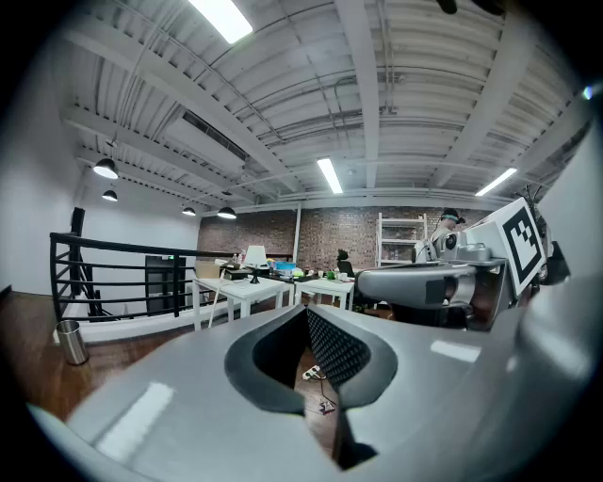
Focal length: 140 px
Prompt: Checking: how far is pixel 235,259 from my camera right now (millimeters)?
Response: 2023 mm.

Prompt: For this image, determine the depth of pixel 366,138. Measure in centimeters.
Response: 165.8 cm.

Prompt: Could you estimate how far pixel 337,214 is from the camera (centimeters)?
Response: 379.2 cm.

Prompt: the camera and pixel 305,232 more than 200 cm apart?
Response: Yes.

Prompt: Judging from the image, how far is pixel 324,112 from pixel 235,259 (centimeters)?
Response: 250.7 cm.

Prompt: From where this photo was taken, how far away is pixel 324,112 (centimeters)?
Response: 161.9 cm.

